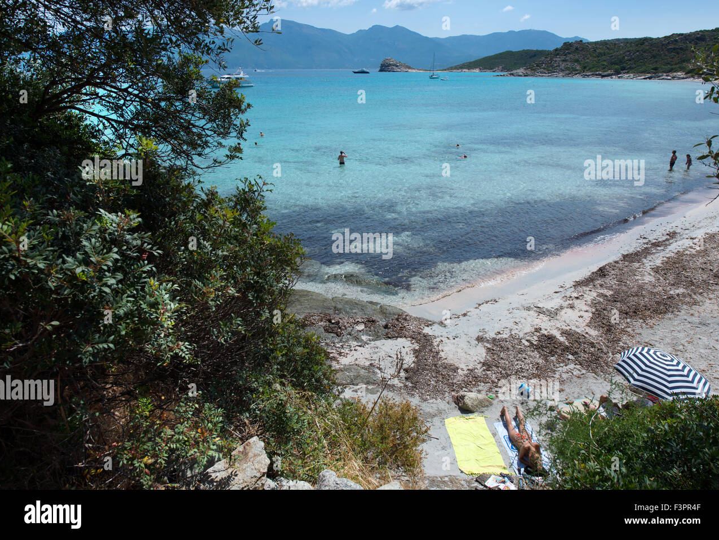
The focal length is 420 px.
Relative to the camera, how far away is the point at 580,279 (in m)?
16.6

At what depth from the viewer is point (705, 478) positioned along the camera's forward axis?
142 inches

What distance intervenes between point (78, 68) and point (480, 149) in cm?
4146

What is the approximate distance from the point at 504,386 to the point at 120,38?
10089mm

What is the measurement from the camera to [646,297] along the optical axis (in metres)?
14.6

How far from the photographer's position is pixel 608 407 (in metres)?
7.78

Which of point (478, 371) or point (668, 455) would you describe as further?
point (478, 371)

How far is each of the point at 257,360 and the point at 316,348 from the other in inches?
58.0

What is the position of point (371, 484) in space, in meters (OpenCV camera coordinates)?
(0.15, 2.86, 5.61)

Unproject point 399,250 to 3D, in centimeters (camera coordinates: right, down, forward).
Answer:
(187, -89, 1952)

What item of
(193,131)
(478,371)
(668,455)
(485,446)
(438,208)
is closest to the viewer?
(668,455)

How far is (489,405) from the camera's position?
30.8ft

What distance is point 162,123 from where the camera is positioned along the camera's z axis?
21.3ft

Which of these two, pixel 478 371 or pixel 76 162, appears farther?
pixel 478 371

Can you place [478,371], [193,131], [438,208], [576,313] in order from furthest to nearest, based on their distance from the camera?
[438,208]
[576,313]
[478,371]
[193,131]

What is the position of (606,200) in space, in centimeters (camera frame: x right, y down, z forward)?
(1610, -451, 2733)

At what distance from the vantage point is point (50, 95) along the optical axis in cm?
624

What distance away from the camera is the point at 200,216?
518cm

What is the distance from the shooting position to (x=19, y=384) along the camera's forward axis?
11.8 feet

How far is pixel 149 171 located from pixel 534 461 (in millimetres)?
7325

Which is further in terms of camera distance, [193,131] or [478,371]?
[478,371]

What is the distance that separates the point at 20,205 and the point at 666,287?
60.1 feet

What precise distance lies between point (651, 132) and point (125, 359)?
59832mm
